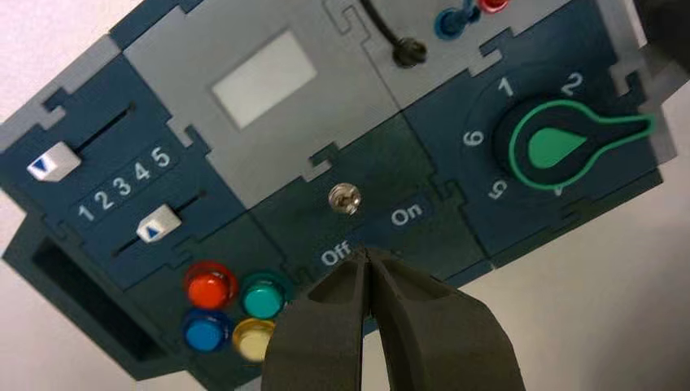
Distance of the top switch seen at (345, 199) from the lens?
7.7 in

For my depth test, please say which of pixel (536, 92) and pixel (273, 367) is the farther object.
pixel (536, 92)

closer one? pixel (580, 147) / pixel (263, 293)
pixel (580, 147)

Length of the straight line joining pixel (536, 92) and the top switch seen at (345, 199)?
4.4 in

For this image, determine the depth of pixel (224, 142).
7.4 in

For the log: distance between pixel (204, 54) and pixel (219, 109)?
1.1 in

Say the depth of pixel (219, 109).
7.2 in

